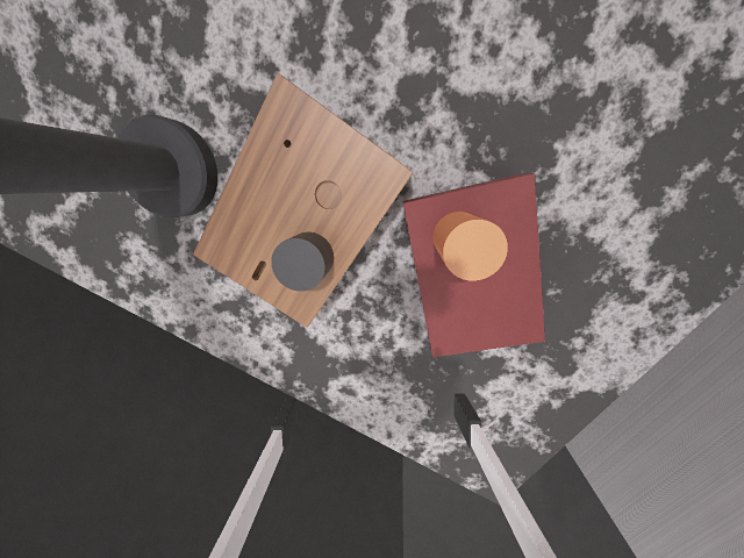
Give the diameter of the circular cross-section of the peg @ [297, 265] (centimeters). 4.1
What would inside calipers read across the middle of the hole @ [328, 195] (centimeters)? 2.2
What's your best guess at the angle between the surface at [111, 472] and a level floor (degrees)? 90
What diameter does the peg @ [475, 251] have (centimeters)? 3.9
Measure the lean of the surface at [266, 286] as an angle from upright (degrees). 90
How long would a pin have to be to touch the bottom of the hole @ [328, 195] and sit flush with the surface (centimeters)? 0.5
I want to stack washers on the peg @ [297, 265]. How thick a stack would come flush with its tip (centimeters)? 3.1
